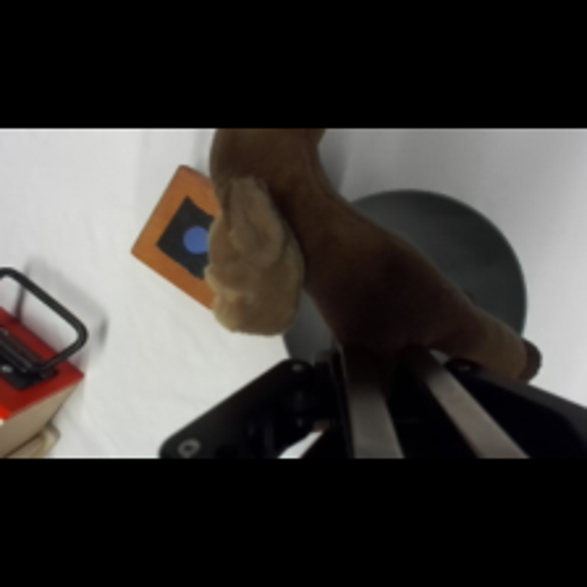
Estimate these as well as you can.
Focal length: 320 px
Operator: Compute the depth of the orange-brown cube at (184, 239) in camera coordinates. [inches]
Robot: The scene depth at the orange-brown cube at (184, 239) is 10.0 in.
Operator: The brown deer at (334, 263) to the round grey bowl at (478, 255), how far in inches?
Robot: Measured point to point, the brown deer at (334, 263) and the round grey bowl at (478, 255) are 7.1 in apart.
Operator: depth from camera for the round grey bowl at (478, 255)
[inches]
Robot: The estimated depth of the round grey bowl at (478, 255) from the camera is 9.8 in.
Operator: I want to know how far the brown deer at (334, 263) is from the camera. [inches]
Robot: The brown deer at (334, 263) sits 4.9 in from the camera.
Operator: Please tell me the depth of the spot at (64, 158) as seen from the camera. [inches]
Robot: The range from the camera to the spot at (64, 158) is 11.5 in.
